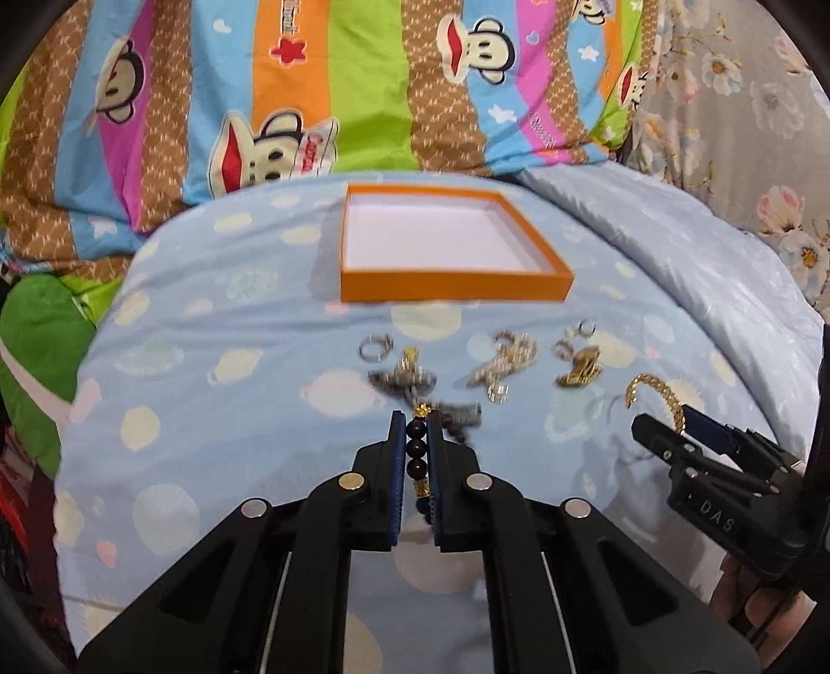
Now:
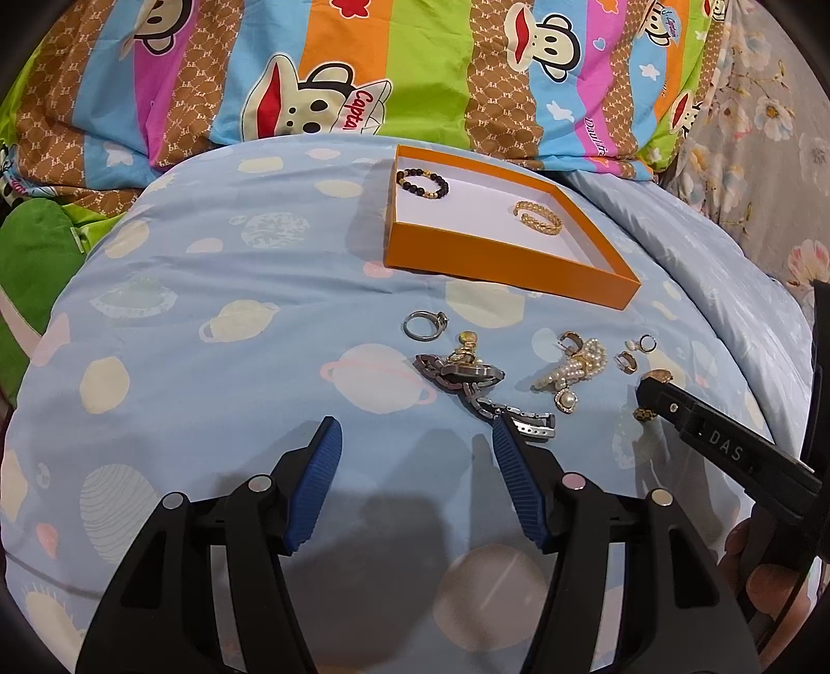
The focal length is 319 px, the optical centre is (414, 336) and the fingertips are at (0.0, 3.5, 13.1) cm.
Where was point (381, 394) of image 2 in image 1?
[344, 405]
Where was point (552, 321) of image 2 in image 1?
[488, 325]
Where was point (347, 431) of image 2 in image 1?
[321, 435]
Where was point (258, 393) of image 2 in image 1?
[256, 417]
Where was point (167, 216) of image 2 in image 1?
[161, 284]
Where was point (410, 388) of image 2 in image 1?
[365, 398]
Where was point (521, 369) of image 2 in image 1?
[457, 371]
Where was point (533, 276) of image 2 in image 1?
[470, 289]
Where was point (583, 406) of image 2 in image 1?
[515, 394]
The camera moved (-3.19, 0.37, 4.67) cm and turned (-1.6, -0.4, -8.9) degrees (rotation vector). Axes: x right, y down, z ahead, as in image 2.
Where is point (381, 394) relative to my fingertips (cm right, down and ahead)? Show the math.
Same point in image 1: (344, 405)
Lens distortion: too large to triangulate
Depth by eye ~ 14.1 cm
Right of the camera = (x - centre x) * depth / focal length = (381 - 414) * 14.1 / 319 = -1.5 cm
Down from the camera = (y - centre y) * depth / focal length = (394 - 336) * 14.1 / 319 = 2.6 cm
From the fingertips = (right, down, depth) - fingertips = (-1.5, 2.6, 14.1) - (0.0, 3.5, 13.1) = (-1.5, -0.9, 1.0) cm
Between the fingers? maybe
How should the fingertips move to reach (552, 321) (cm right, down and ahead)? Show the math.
Same point in image 1: (488, 325)
Lens distortion: too large to triangulate
Depth by eye ~ 20.0 cm
Right of the camera ~ 9.3 cm
Down from the camera ~ -1.0 cm
From the fingertips = (right, down, depth) - fingertips = (9.3, -1.0, 20.0) - (0.0, 3.5, 13.1) = (9.3, -4.5, 6.9) cm
Between the fingers? no
